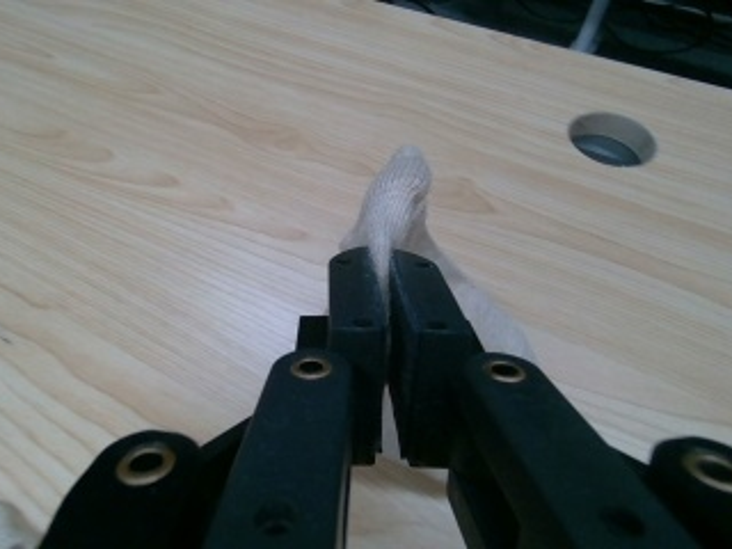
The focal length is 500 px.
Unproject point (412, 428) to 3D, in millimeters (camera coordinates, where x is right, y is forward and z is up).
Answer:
(7, 80, -25)

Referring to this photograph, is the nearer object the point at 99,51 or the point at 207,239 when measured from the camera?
the point at 207,239

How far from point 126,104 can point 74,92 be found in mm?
41

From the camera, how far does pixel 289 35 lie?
0.364 m

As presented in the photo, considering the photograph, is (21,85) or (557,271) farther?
(21,85)

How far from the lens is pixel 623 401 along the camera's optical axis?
0.684 feet

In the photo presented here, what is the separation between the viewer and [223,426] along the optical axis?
196mm

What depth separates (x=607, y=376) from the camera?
21.5 centimetres

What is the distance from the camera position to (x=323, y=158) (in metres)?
0.288

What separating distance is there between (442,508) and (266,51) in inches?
12.38

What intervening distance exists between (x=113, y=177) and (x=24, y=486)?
0.167 m

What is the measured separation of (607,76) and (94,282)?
13.40 inches

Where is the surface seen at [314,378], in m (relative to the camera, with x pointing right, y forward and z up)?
(-0.007, 0.069, -0.015)

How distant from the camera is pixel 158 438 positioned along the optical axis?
61mm

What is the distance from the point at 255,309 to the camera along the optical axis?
0.228 m

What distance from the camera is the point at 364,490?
184 millimetres

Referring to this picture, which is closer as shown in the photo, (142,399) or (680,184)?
(142,399)

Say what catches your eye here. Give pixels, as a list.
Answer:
- small sock (401,195)
